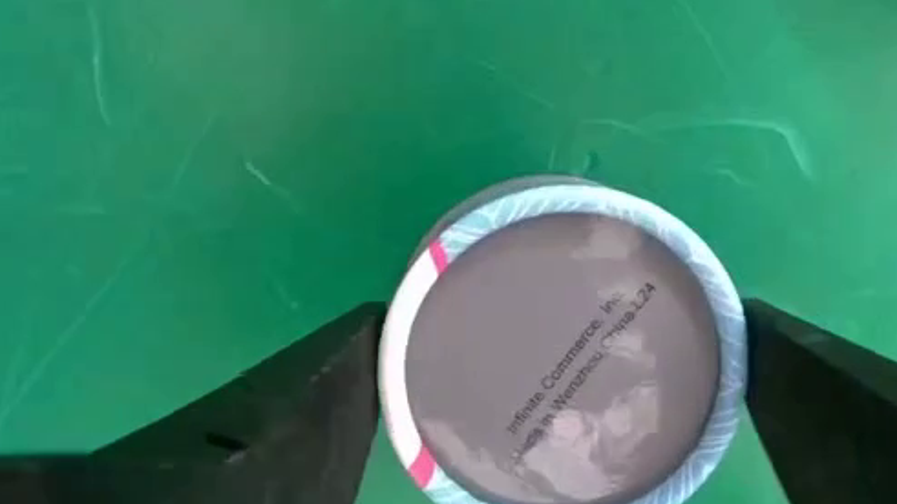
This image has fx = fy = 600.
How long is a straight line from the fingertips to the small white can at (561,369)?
~0.5 inches.
